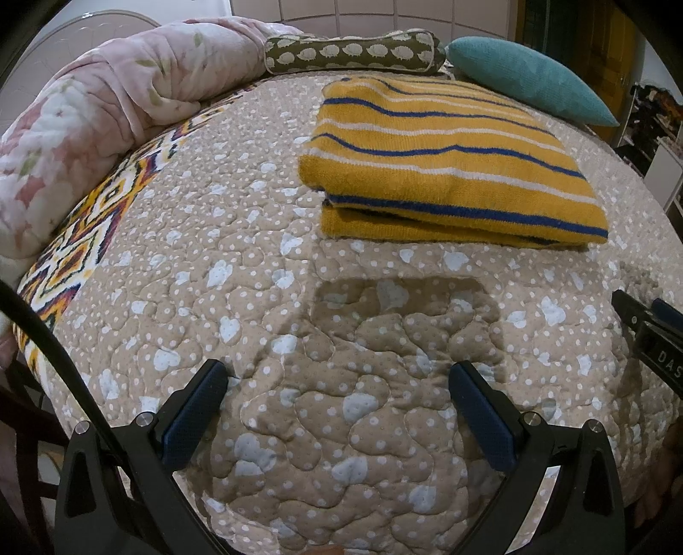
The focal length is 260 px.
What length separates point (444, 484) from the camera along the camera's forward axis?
75mm

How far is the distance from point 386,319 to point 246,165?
0.183 meters

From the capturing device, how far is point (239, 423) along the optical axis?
0.090m

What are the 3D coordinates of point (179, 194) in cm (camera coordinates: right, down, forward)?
(-14.2, -8.0, 19.0)

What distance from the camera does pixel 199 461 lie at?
0.079 m

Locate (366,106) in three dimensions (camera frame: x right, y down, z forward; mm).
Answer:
(15, -106, 130)

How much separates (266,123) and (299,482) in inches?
13.36

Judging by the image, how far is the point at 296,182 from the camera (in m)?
0.183

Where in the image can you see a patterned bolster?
(354, 54)

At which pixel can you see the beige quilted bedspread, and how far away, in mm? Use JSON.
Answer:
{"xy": [256, 265], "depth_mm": 138}

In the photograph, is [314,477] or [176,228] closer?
[314,477]

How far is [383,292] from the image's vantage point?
125 mm

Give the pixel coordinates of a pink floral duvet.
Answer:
(86, 111)

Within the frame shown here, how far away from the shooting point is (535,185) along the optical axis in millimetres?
109

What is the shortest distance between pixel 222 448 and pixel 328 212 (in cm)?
12.2

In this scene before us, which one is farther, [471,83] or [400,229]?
[471,83]

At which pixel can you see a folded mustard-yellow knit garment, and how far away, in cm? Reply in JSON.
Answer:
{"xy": [448, 167], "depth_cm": 11.0}

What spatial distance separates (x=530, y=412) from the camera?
6.2cm

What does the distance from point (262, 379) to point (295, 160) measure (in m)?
0.179

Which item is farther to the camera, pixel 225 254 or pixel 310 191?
pixel 310 191

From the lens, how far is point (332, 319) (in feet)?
0.387
